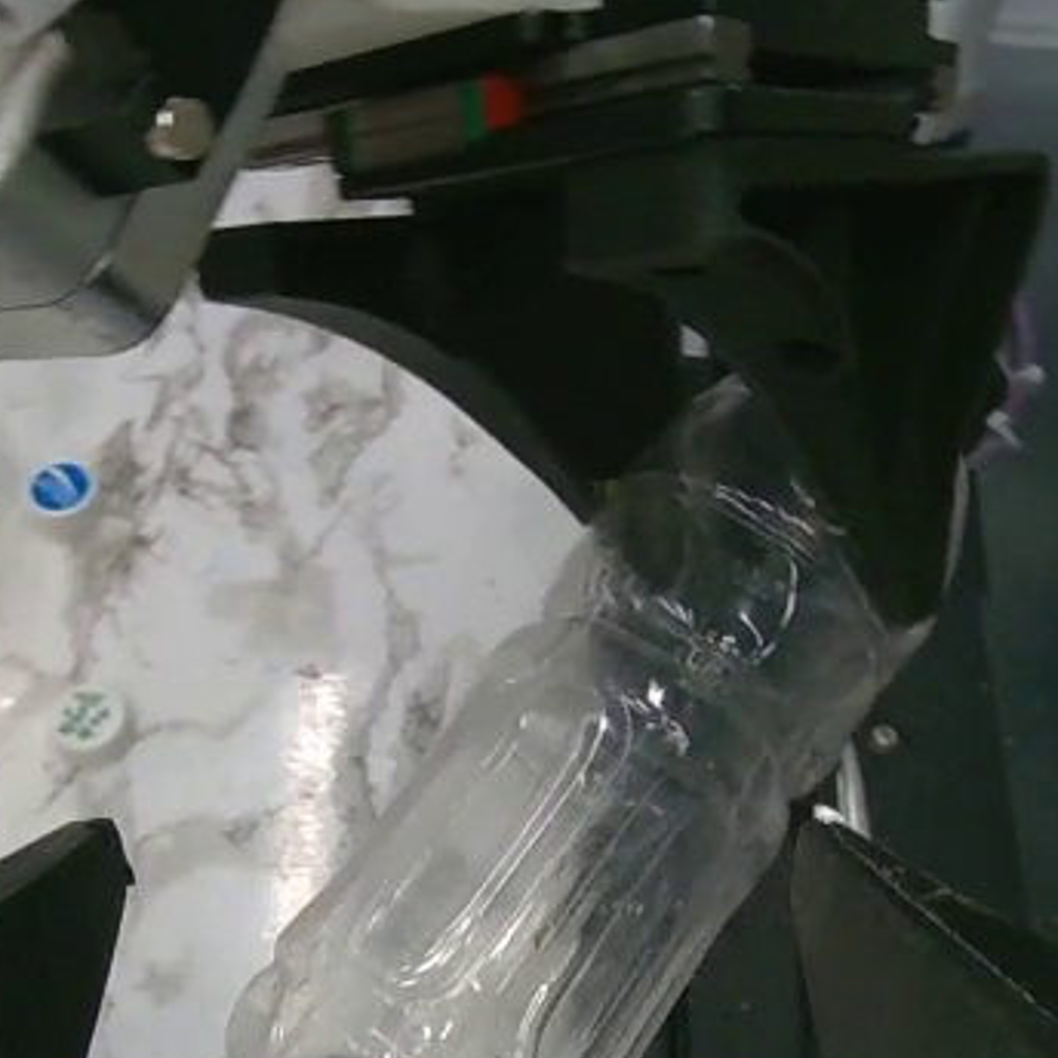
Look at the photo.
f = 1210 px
**Question:** Is the measured width of the white cap @ x=87, y=721 above 7 centimeters? Reply YES or NO.
**Answer:** NO.

**Question:** Which direction must the white cap @ x=87, y=721 be moved, horizontally, to be centred in the photograph?
**Answer:** Right.

